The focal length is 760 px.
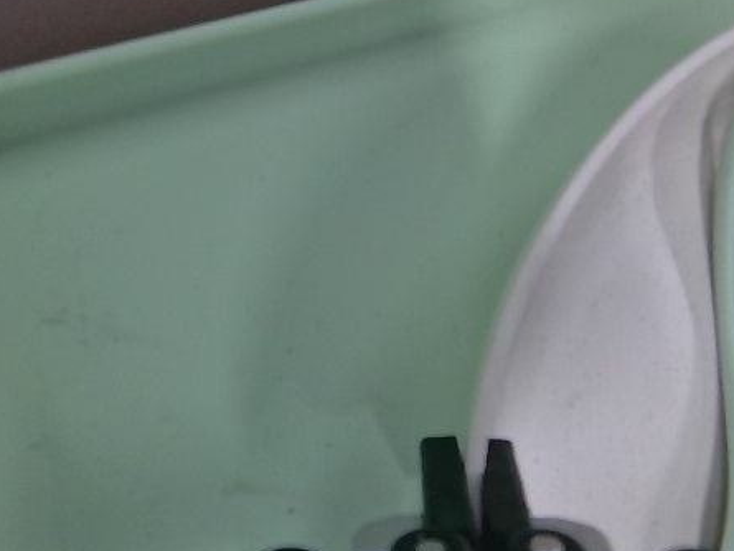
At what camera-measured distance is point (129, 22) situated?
0.146m

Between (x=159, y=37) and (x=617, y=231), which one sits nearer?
(x=159, y=37)

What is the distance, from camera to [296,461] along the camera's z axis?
16.2 centimetres

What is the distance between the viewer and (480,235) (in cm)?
16.6

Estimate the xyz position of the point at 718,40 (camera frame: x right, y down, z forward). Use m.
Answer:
(0.077, -0.051, 0.163)

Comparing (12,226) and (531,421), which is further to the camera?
(531,421)

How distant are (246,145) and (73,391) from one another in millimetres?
57

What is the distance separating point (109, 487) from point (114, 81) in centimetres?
7.7

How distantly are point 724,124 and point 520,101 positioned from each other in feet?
0.157

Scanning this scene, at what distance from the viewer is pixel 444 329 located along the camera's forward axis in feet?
0.541

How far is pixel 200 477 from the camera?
15.5 centimetres

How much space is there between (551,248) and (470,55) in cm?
4.7

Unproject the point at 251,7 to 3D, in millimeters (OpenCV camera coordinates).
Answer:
(-23, -55, 154)

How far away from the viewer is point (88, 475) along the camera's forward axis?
0.148 meters

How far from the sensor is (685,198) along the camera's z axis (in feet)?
0.569

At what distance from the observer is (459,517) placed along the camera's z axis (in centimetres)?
13.0

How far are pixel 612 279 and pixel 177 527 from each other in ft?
0.348

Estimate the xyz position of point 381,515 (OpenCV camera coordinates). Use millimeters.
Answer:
(3, 50, 163)

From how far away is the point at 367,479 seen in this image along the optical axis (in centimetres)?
16.4

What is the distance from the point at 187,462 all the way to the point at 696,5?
165 mm

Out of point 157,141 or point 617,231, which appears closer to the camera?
point 157,141
